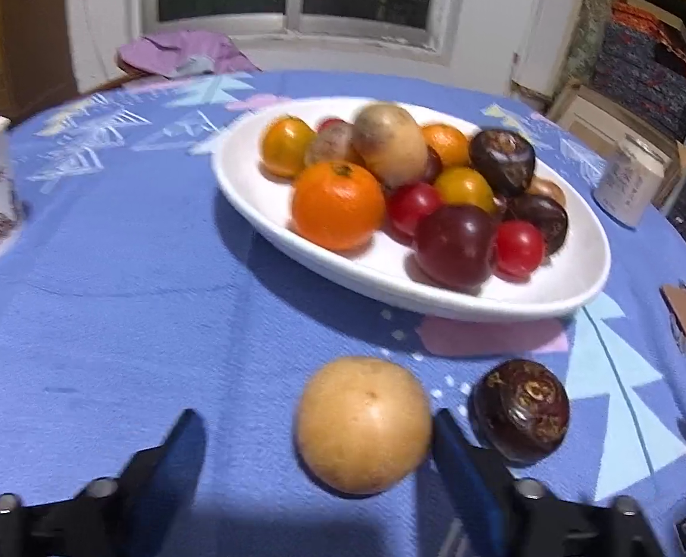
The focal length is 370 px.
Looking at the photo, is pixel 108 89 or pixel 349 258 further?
pixel 108 89

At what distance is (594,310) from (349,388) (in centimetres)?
18.9

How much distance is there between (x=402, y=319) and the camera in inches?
6.59

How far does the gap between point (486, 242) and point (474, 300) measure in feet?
0.127

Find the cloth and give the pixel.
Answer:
[83, 317]

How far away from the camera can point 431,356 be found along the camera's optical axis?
154 millimetres

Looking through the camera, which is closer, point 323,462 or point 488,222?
point 323,462

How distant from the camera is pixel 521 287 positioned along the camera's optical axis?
185mm

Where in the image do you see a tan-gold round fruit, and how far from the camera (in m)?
(363, 424), 0.094 m

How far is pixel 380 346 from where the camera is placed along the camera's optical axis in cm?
15.5

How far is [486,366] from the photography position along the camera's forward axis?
0.504 feet

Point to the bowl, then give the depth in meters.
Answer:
(547, 293), 0.179 meters

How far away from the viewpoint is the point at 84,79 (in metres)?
0.955

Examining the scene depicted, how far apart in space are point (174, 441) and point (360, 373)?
0.185ft

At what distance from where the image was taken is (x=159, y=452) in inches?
3.01

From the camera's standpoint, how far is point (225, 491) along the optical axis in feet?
0.330

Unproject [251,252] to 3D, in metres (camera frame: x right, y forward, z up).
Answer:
(-0.047, 0.186, 0.014)

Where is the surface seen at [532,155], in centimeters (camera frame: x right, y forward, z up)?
(11.6, 19.4, 7.7)

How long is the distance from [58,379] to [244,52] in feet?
4.341

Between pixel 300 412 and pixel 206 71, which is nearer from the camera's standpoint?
pixel 300 412
